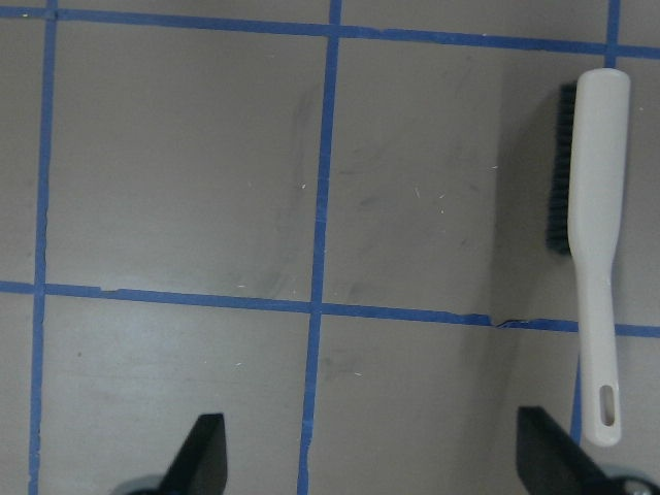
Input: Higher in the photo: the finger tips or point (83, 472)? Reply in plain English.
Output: In the photo, the finger tips appear higher than point (83, 472).
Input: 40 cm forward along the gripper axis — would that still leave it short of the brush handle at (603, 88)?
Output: No.
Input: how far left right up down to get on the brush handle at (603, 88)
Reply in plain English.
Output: 18.8 cm to the right and 15.7 cm up.
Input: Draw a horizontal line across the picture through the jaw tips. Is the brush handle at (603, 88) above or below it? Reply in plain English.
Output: In the picture, the brush handle at (603, 88) is above the jaw tips.
